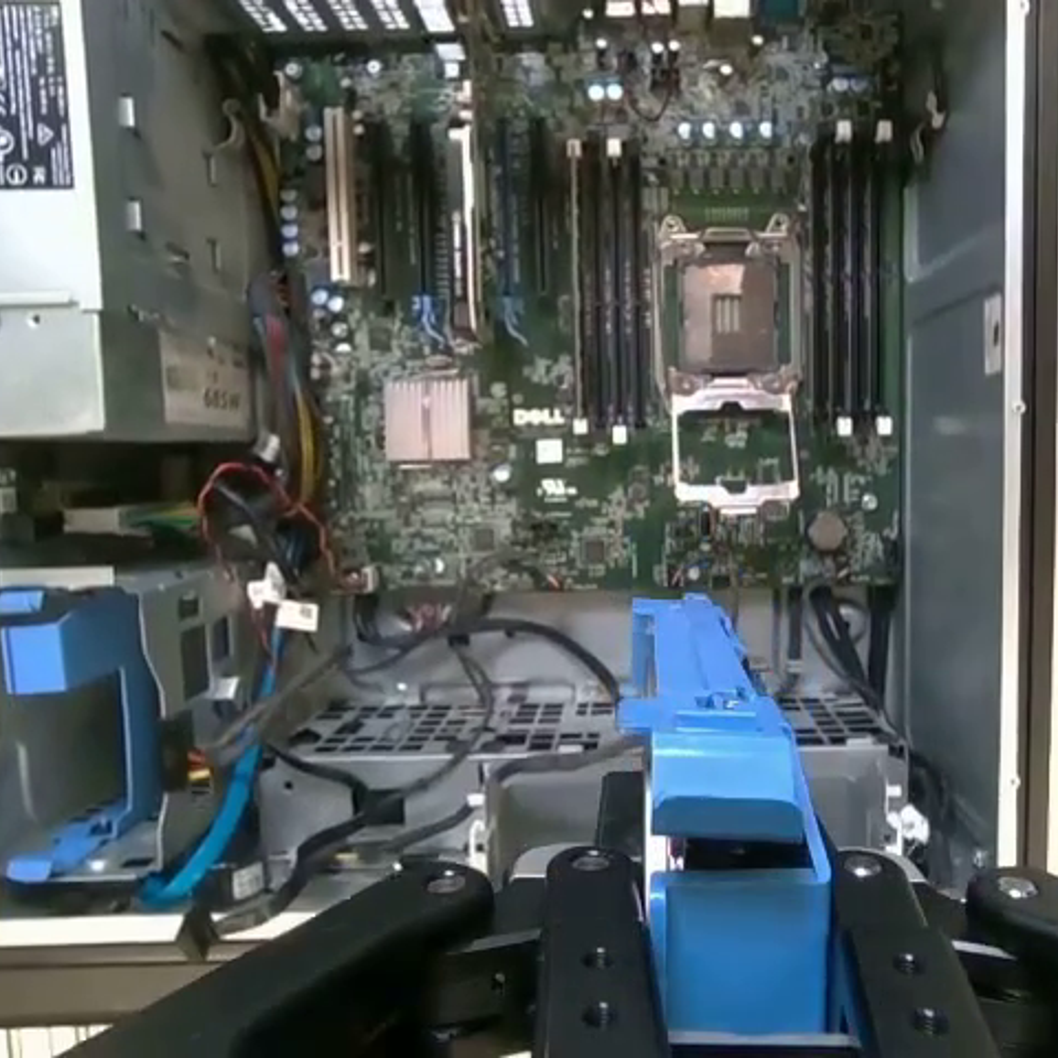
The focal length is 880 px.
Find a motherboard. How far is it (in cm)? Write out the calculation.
Position in the image: (591, 258)
Edges: (310, 305), (899, 296)
Size in pixels = sqrt((899 - 310)^2 + (305 - 296)^2) = 589 px
Actual size ≈ 30.9 cm
Distance = focal length * actual size / size in pixels = 880 * 30.9 / 589 = 46.2 cm
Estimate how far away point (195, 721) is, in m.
0.371
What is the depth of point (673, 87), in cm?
44.9
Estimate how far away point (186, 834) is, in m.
0.345
